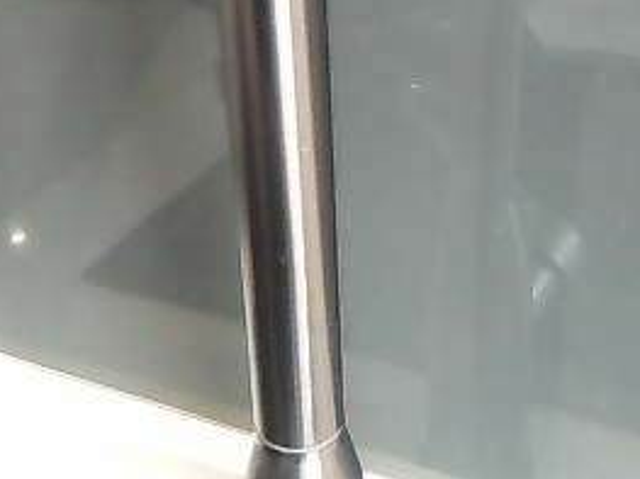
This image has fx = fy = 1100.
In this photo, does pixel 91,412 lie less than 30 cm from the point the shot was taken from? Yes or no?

no

